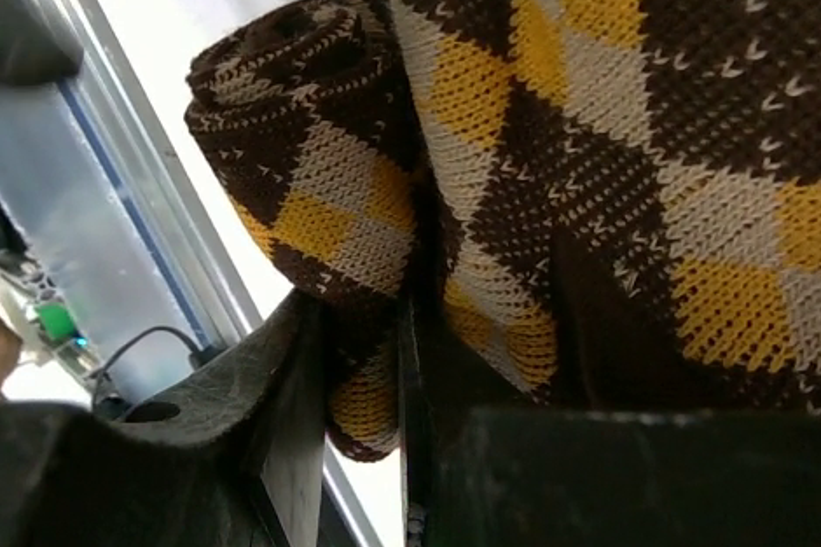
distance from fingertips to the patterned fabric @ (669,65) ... 3.4 inches
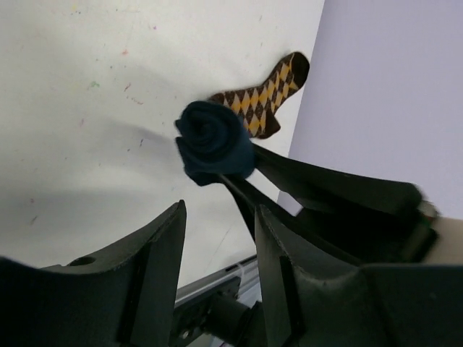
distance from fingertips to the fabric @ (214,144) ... 1.6 inches
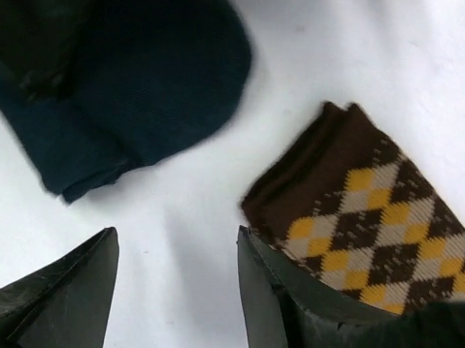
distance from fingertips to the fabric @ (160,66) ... 3.2 inches
